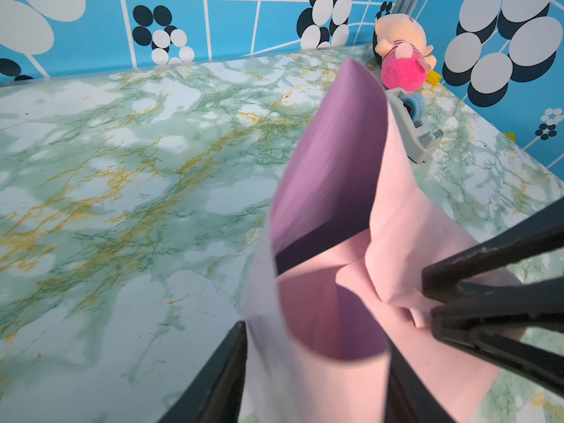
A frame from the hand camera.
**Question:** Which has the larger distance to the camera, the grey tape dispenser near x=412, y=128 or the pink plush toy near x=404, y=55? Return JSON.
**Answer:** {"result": "pink plush toy"}

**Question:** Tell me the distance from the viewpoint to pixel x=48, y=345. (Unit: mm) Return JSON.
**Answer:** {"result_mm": 189}

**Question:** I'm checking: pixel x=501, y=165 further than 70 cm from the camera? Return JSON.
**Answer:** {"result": false}

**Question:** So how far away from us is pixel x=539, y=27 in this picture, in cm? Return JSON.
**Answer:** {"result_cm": 38.4}

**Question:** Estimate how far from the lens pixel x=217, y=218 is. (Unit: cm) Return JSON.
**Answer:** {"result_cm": 25.6}

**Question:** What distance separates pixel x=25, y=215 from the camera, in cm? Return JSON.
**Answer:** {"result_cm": 23.0}

